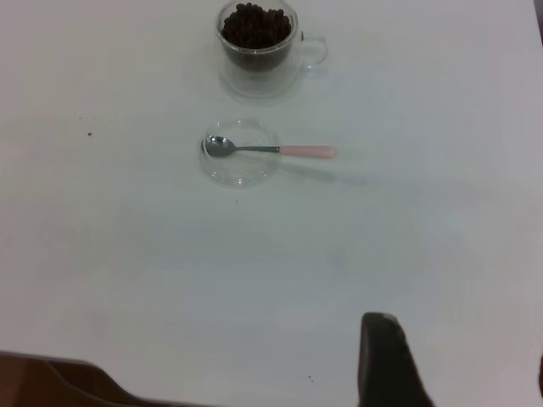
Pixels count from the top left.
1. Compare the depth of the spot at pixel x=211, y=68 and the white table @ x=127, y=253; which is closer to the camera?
The white table @ x=127, y=253
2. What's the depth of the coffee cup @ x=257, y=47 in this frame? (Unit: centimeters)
55.2 centimeters
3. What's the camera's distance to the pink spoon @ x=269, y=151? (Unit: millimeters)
555 millimeters
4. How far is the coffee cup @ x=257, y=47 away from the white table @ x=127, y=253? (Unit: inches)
10.0 inches
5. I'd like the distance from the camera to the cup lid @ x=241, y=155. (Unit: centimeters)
55.4 centimeters
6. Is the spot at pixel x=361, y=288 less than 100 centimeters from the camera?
Yes
